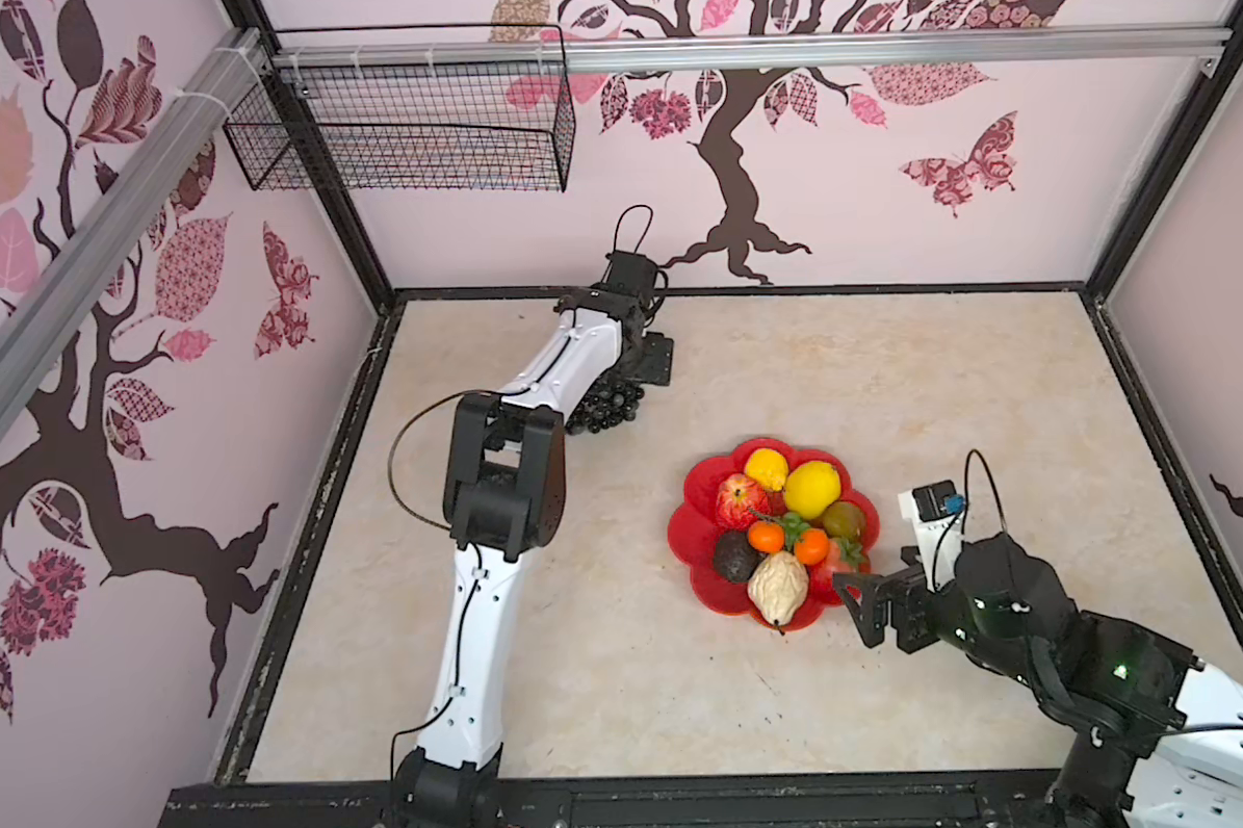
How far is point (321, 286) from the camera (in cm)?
108.8
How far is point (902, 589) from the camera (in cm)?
66.3
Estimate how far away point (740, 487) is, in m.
0.926
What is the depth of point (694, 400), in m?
1.096
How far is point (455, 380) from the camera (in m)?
1.129
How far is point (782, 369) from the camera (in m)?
1.136
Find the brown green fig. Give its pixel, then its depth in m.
(843, 519), 0.908 m
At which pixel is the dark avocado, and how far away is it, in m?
(734, 553), 0.868 m
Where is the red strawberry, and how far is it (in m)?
(846, 555), 0.874 m
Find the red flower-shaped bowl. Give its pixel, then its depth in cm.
(693, 531), 93.7 cm
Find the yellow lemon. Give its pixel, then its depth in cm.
(812, 488), 93.2 cm
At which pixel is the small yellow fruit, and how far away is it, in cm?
(766, 464), 96.1 cm
